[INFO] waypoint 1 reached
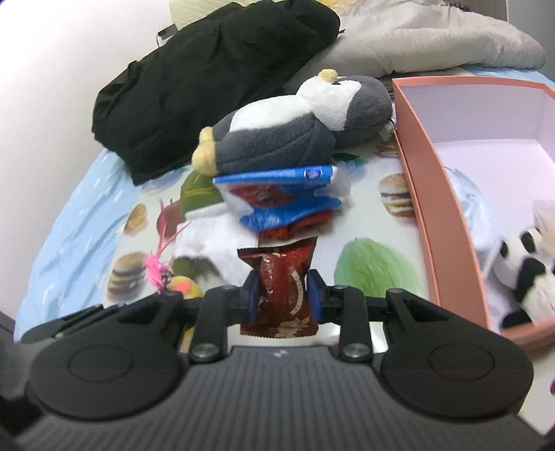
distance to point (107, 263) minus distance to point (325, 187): 10 centimeters
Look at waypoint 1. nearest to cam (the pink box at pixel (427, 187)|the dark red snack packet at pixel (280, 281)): the dark red snack packet
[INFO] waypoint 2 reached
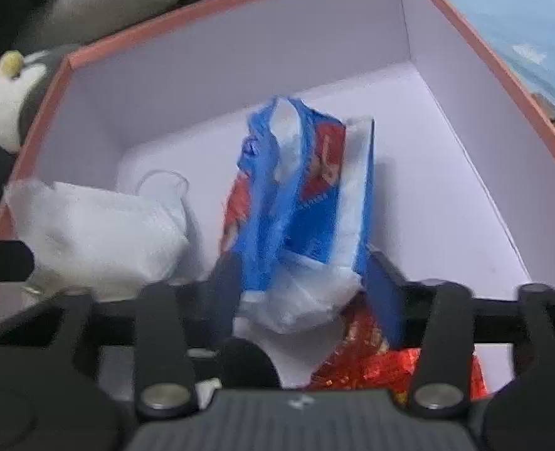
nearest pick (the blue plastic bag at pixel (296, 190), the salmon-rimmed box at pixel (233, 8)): the blue plastic bag
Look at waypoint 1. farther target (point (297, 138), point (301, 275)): point (297, 138)
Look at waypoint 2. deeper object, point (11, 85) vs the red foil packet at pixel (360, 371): point (11, 85)
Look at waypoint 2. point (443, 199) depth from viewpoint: 31 centimeters
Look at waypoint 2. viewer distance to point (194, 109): 43 centimeters
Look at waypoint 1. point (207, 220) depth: 34 centimeters
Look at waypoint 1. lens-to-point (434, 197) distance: 20 centimeters
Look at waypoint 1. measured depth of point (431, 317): 7 centimeters
